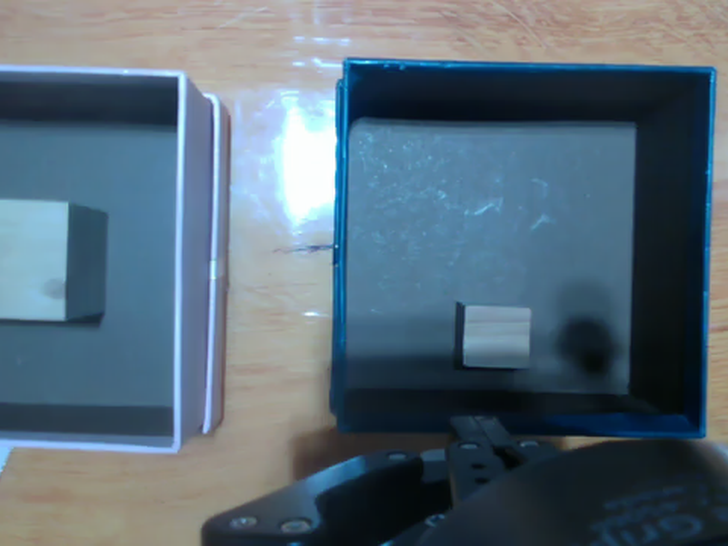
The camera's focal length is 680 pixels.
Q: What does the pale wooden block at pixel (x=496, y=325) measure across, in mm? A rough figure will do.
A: 29 mm or so.
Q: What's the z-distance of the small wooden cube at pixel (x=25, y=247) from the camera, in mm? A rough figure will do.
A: 278 mm from the camera.
